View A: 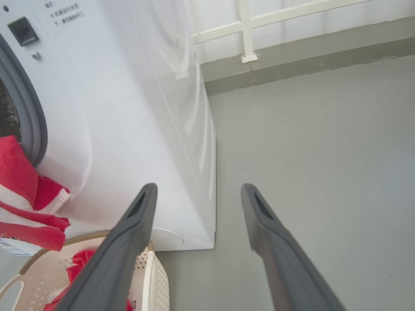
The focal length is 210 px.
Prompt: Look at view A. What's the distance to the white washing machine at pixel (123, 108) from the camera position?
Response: Roughly 22.8 centimeters.

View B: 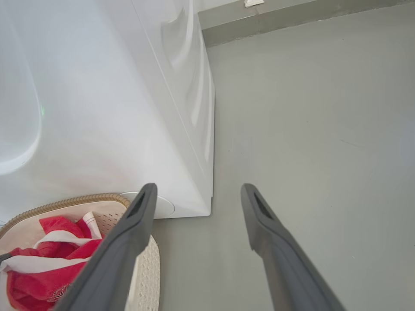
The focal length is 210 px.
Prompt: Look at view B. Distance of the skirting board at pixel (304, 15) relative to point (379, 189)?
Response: My estimate is 75.2 centimeters.

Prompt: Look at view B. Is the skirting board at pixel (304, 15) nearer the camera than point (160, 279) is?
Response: no

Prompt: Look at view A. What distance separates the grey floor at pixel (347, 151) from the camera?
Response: About 60.7 centimeters from the camera.

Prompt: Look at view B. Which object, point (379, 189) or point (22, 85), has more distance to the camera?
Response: point (379, 189)

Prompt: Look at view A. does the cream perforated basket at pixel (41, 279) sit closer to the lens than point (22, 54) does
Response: no

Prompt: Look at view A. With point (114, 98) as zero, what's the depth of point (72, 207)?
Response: Something like 13.5 centimeters.

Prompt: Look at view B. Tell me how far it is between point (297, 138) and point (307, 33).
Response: Around 53.5 centimeters.

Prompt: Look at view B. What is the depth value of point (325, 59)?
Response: Depth: 69.2 centimeters.

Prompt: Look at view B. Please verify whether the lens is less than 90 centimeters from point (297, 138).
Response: yes

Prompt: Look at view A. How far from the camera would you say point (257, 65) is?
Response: Roughly 102.6 centimeters.

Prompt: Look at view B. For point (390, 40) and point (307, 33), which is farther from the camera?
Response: Point (307, 33) is the more distant one.

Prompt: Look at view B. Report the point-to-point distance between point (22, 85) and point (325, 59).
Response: Looks like 76.6 centimeters.

